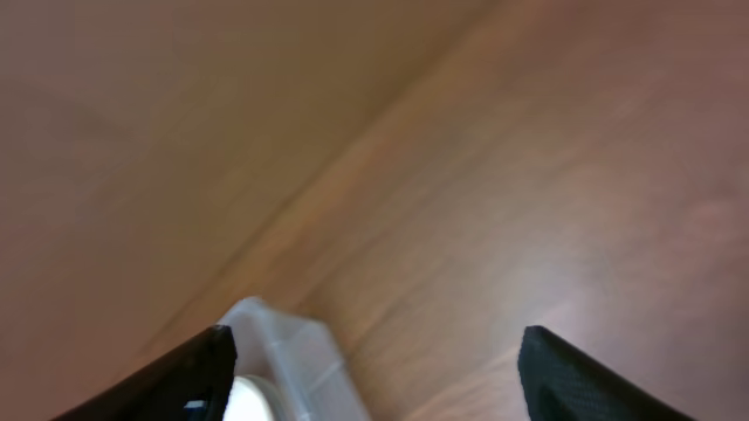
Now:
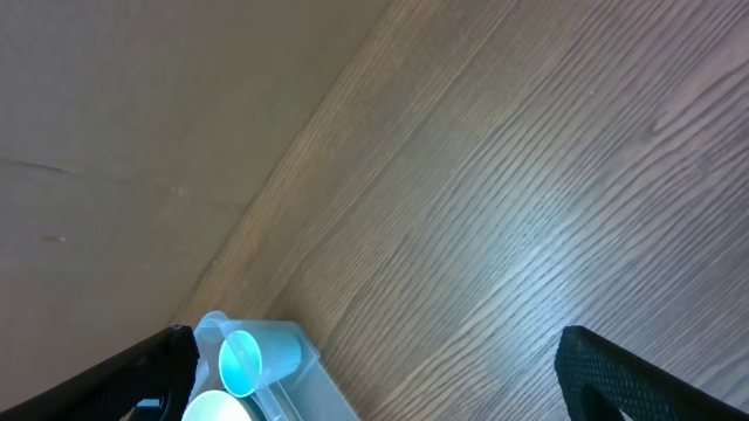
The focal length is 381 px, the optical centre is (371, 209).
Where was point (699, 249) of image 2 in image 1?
out of view
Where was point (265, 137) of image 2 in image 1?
[322, 137]
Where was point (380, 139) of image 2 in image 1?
[439, 158]
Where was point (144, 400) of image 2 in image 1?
on the gripper
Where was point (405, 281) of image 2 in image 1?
[445, 301]
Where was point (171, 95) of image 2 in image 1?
[249, 81]
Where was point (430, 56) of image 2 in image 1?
[501, 85]
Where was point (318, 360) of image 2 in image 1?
[343, 365]
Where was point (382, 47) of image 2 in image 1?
[452, 69]
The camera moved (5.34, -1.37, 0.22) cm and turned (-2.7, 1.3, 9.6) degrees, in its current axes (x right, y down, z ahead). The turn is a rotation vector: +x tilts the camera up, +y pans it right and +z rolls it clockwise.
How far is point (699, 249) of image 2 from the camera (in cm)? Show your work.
In image 1: out of view, so can't triangulate
Depth ≈ 32.2 cm
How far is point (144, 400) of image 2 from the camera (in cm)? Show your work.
In image 1: it moves with the camera, so can't triangulate
Depth ≈ 8.0 cm
